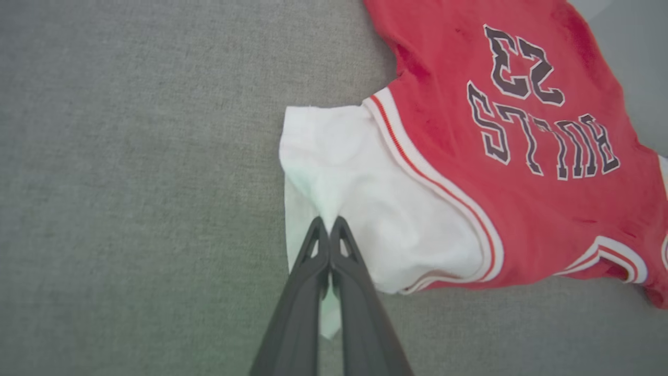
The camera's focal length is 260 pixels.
Q1. What's the camera's distance to the spot at (384, 46)? (in cm)
A1. 19.6

Q2. How far would I have to move to get from the spot at (107, 262) to the spot at (564, 329) in a straight line? (in cm)
A2. 27.6

Q3. How far does the spot at (107, 262) lie from the point of view of this shot? (in cm)
A3. 11.7

Q4. Depth reading at the spot at (578, 78)? (in cm)
A4. 25.7

Q5. I'd like the distance from the camera to the spot at (104, 126). (in cm)
A5. 13.2

